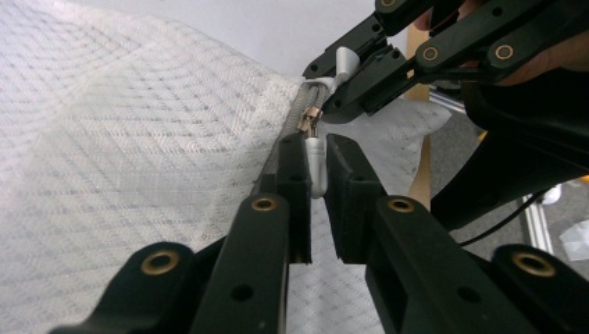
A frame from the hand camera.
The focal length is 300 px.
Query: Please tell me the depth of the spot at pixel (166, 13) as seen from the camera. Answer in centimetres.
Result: About 21.9 cm.
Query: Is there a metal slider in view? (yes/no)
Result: yes
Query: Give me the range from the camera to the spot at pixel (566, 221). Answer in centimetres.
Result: Depth: 101.7 cm.
